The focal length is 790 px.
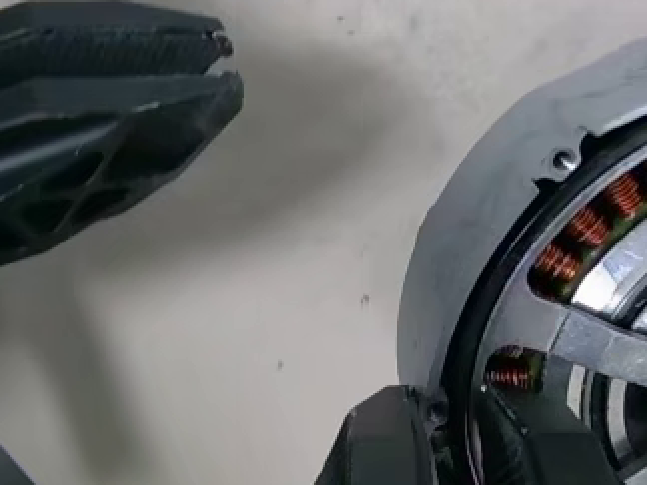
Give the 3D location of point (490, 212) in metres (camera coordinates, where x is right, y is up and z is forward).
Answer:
(0.019, 0.003, 0.092)

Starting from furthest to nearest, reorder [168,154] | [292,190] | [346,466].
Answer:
[292,190] > [168,154] > [346,466]

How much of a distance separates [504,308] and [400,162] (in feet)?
0.262

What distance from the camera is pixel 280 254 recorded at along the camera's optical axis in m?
0.168

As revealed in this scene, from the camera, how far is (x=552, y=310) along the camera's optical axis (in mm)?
89

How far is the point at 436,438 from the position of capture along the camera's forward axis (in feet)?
0.311

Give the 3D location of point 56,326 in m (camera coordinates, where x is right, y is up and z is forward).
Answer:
(-0.060, -0.019, 0.181)

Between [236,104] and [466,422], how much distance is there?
0.066 m

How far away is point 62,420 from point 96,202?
0.073 m

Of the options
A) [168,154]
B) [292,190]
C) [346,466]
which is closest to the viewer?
[346,466]

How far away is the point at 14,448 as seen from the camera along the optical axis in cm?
18.2

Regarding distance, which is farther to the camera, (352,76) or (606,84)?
(352,76)

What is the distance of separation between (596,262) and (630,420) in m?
0.021

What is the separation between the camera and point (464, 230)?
0.098 metres

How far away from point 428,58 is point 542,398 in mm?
103

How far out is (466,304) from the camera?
0.301 ft

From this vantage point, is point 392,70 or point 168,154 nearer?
point 168,154

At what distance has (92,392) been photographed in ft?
0.580

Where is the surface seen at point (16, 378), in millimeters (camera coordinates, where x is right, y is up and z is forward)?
(-71, -32, 183)

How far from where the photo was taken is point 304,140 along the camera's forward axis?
0.172 metres

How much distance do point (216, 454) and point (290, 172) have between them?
0.204 ft

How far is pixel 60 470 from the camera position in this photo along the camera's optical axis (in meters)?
0.178

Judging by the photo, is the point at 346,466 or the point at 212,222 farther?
the point at 212,222
